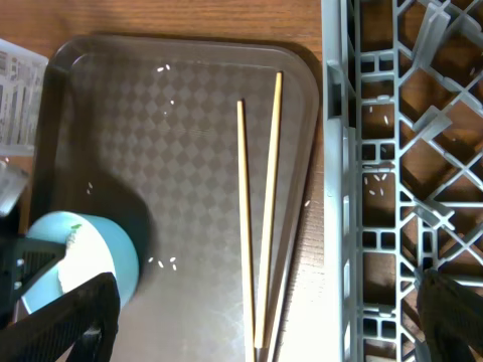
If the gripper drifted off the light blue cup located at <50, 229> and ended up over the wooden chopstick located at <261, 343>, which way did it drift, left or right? right
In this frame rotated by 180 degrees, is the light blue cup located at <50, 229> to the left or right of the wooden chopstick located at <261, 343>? right
